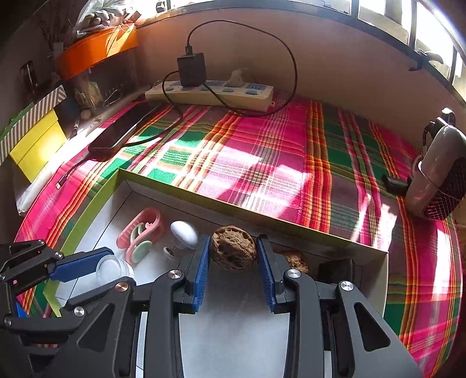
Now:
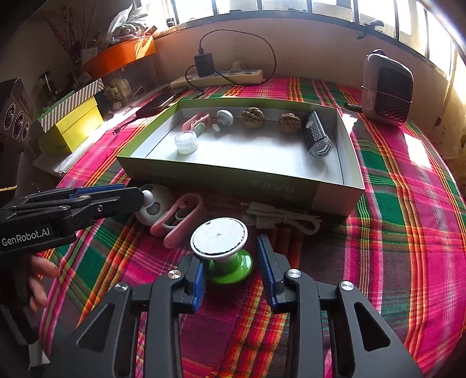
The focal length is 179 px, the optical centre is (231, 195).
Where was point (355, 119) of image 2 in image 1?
[394, 219]
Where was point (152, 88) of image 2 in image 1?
[130, 91]
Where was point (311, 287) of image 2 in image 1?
on the gripper
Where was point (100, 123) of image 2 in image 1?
[62, 141]
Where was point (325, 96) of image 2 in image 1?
[358, 154]
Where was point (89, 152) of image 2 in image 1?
[40, 199]
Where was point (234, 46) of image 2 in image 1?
[239, 45]
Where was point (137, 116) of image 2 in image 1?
[89, 155]
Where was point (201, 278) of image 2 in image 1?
on the gripper
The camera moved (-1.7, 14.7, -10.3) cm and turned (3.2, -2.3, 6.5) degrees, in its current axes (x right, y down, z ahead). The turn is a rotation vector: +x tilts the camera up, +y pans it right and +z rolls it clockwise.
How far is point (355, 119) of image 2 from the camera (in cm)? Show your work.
Match in image 1: (394, 219)
Lens distortion: too large to triangulate
Estimated depth ≈ 23.8 cm
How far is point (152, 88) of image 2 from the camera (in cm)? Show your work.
Match in image 1: (130, 91)
Lens distortion: too large to triangulate
Estimated depth ≈ 51.8 cm
